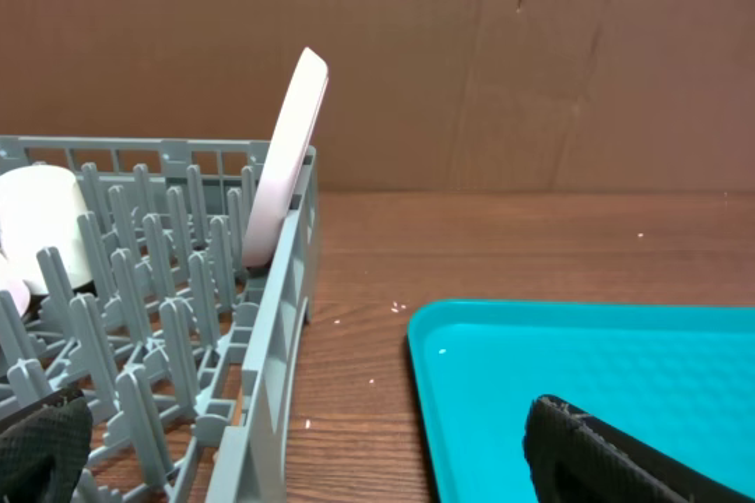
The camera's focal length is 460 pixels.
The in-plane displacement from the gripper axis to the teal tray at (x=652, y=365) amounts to 10.0 inches right and 5.9 inches down.
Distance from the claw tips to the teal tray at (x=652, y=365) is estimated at 13.9 inches.
